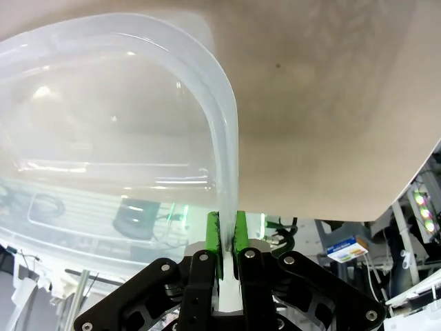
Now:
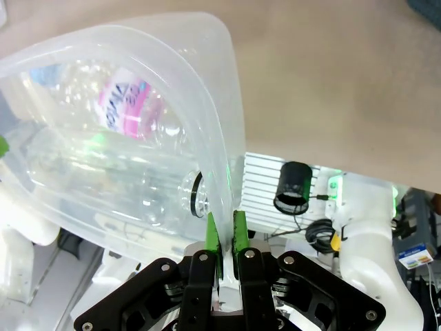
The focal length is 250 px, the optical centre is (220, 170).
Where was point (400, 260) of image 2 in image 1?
[329, 255]
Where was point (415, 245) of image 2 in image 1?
[344, 239]
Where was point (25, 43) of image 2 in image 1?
out of view
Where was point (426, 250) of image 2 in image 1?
[357, 243]
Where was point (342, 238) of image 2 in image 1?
hidden
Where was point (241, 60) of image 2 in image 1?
out of view
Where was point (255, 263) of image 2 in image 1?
on the gripper
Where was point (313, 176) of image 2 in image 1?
hidden
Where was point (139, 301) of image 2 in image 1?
on the gripper
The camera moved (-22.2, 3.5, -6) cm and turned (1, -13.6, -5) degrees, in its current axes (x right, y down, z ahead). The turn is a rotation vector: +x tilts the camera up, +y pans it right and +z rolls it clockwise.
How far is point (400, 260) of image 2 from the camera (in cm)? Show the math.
Same point in image 1: (329, 255)
Lens distortion: too large to triangulate
Estimated depth ≈ 119.0 cm
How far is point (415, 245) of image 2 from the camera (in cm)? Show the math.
Same point in image 1: (344, 239)
Lens distortion: too large to triangulate
Estimated depth ≈ 113.2 cm
